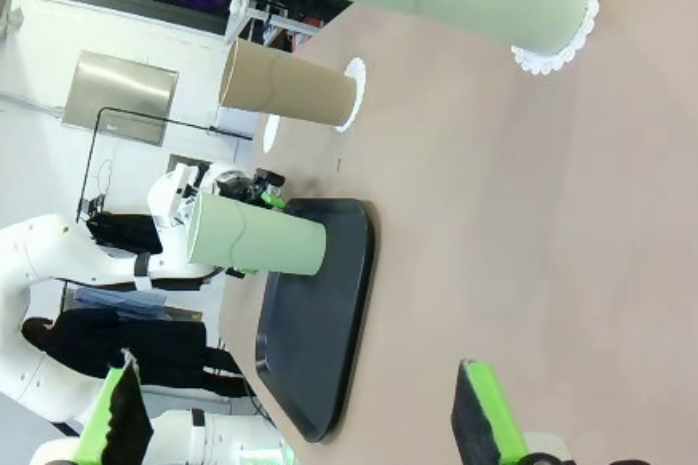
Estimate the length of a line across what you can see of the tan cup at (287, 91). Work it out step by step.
True size ≈ 7.3 cm
Edges: (283, 116), (295, 56)
Size in pixels = √((295 - 283)² + (116 - 56)²) = 61 px
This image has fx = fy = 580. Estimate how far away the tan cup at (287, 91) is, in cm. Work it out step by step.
Distance = focal length · true size / size in pixels = 580 · 7.3 / 61 = 69.4 cm
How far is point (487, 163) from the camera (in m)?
0.402
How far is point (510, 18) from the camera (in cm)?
31.6
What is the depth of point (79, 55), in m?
4.314
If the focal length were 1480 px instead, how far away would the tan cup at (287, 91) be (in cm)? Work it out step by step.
Distance = focal length · true size / size in pixels = 1480 · 7.3 / 61 = 177.1 cm
